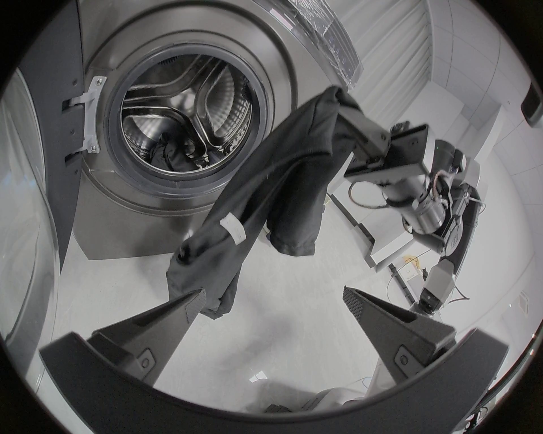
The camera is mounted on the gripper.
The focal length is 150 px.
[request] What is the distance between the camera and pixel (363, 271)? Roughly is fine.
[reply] Maybe 136 cm.
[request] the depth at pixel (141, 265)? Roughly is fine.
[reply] 39 cm from the camera.
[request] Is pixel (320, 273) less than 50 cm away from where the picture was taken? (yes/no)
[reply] No.
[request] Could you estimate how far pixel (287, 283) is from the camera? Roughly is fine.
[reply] The depth is 72 cm.
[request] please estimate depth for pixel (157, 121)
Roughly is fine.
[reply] The camera is 36 cm from pixel (157, 121).
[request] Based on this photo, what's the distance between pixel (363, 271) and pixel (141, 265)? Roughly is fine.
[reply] That's roughly 178 cm.
